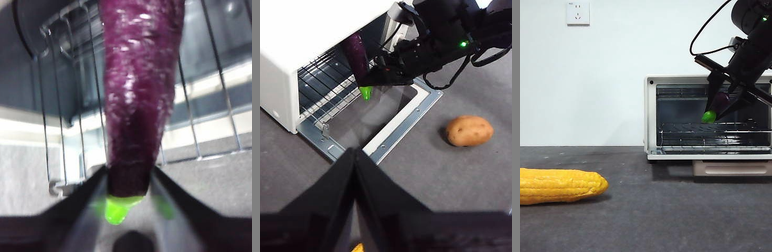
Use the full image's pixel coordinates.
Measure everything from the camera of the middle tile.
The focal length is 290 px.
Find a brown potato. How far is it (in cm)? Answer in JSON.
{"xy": [470, 130], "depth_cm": 57.9}
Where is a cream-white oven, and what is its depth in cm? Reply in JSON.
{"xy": [295, 28], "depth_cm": 47.4}
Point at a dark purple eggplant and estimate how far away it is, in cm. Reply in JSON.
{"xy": [355, 55], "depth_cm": 54.9}
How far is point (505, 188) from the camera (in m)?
0.565
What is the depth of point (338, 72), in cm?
67.5
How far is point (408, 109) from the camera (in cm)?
60.5
